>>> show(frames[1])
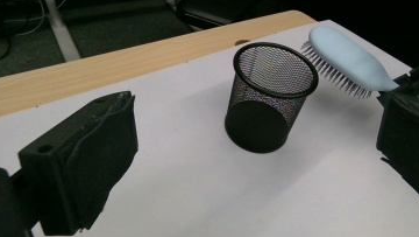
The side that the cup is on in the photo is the right.
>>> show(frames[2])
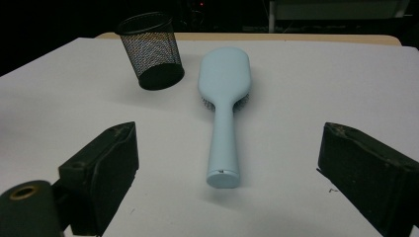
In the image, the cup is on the left.
